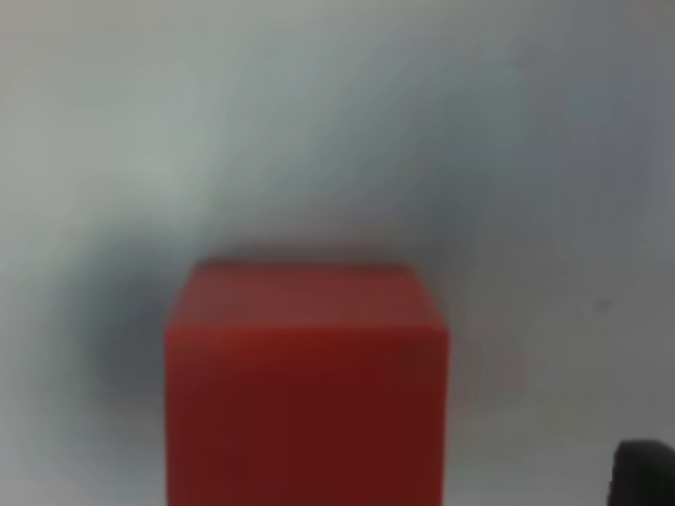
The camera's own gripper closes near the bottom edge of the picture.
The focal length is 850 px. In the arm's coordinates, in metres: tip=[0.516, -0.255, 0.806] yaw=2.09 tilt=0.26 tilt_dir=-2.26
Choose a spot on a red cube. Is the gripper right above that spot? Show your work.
Red cube: pixel (303, 419)
Where the gripper would land: (274, 481)
Gap right in the image: about 0.004 m
Gap up in the image: about 0.009 m
Image right, in the arm's axes = (cos(yaw), sin(yaw)) = (cos(2.09), sin(2.09)) = (-0.496, 0.868)
Image up, in the arm's axes = (-sin(yaw), cos(yaw)) = (-0.868, -0.496)
Move = gap right * image right + gap up * image up = 0.004 * (-0.496, 0.868) + 0.009 * (-0.868, -0.496) = (-0.010, -0.001) m
Goal = tip + move = (0.516, -0.255) + (-0.010, -0.001) = (0.506, -0.256) m
Length of the move = sqrt((-0.010)^2 + (-0.001)^2) = 0.010 m
Lined up (within 0.02 m)? 0.010 < 0.02, so yes
